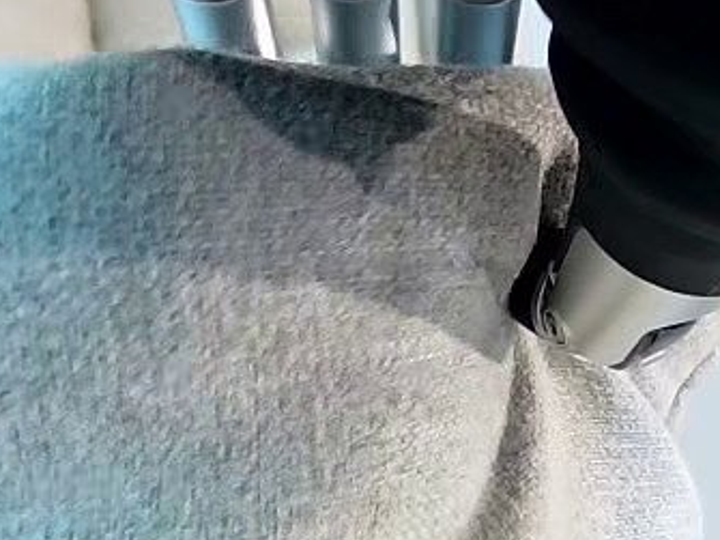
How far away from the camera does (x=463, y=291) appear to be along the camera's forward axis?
86 millimetres

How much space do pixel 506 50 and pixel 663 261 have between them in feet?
0.213

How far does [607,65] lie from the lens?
60mm

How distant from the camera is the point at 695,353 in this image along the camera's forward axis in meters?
0.115

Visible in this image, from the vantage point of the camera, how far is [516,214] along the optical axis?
8.6cm

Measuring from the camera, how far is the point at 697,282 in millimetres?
74

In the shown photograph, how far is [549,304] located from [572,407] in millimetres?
26

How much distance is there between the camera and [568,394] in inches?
4.03

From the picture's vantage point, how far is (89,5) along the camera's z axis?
25.87 inches

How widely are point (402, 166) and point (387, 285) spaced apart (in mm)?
15

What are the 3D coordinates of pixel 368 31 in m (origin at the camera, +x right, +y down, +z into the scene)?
(0.002, -0.048, 0.133)

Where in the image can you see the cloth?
[357,418]

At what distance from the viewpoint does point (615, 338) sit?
3.36 inches

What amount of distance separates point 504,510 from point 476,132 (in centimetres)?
5.4

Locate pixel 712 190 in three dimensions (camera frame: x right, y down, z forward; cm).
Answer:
(3.3, -0.7, 6.0)
